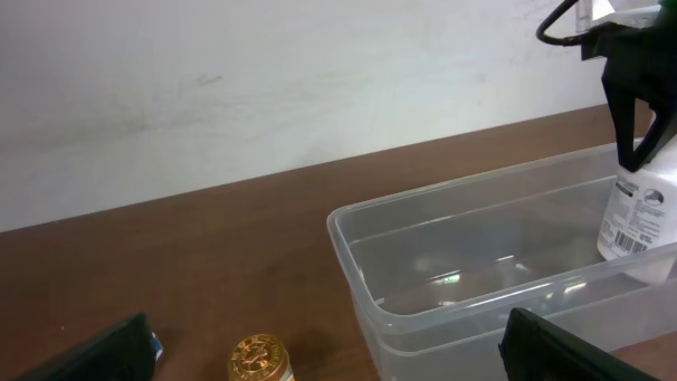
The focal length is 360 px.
**Which horizontal direction in the image must a gripper holding the jar go to deliver it to the white bottle at <645, 224>, right or left?
1) left
2) right**
2

**If a finger tracing straight across the picture must touch the white bottle at <645, 224> before the jar, does it start from the left or right?
1) right
2) left**
1

**From the viewpoint of someone looking out from the camera, is the container at <468, 247> on their right or left?
1) right
2) left**
1

